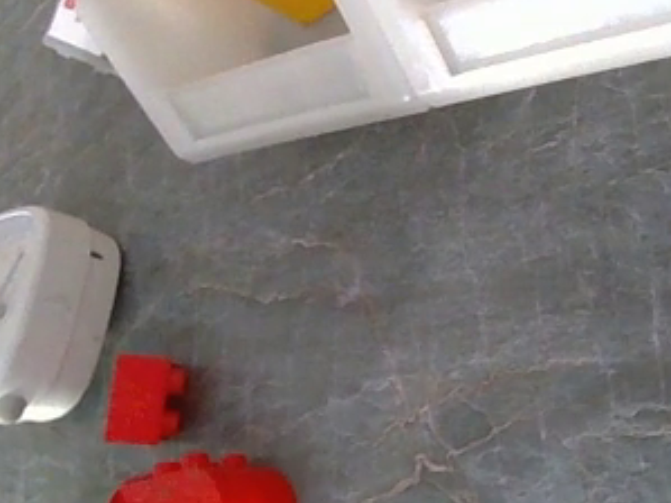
The surface at <537, 405> and the surface at <281, 483>: which is further from the camera?
1. the surface at <537, 405> 2. the surface at <281, 483>
-> 2.
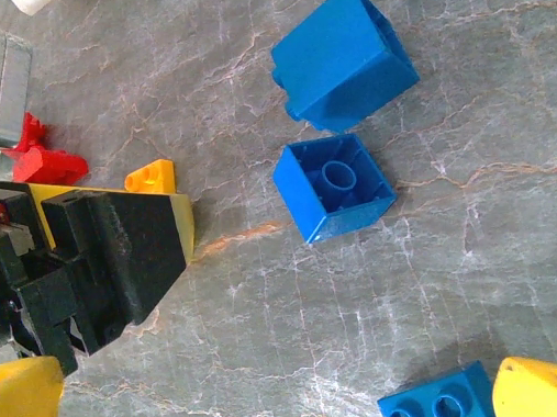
The surface at <214, 157> and the surface at <366, 342>: which is further from the camera?
1. the surface at <366, 342> 2. the surface at <214, 157>
-> 2.
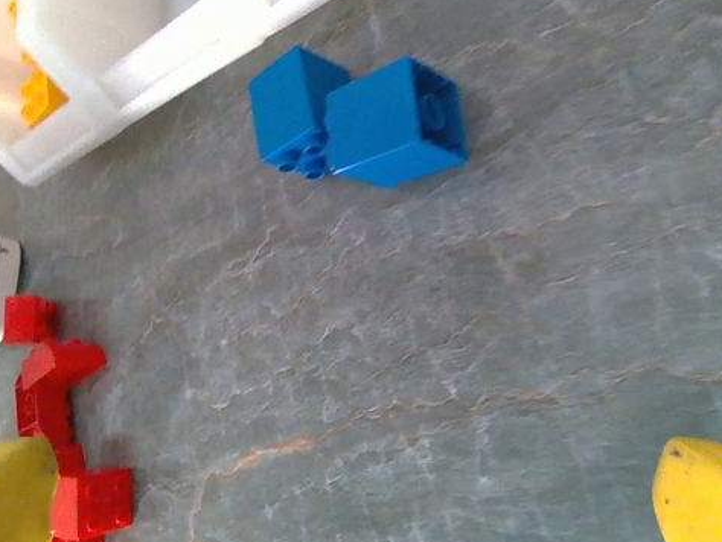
The surface at <582, 422> and the surface at <52, 303>: which is further from the camera?
1. the surface at <52, 303> 2. the surface at <582, 422>
-> 1.
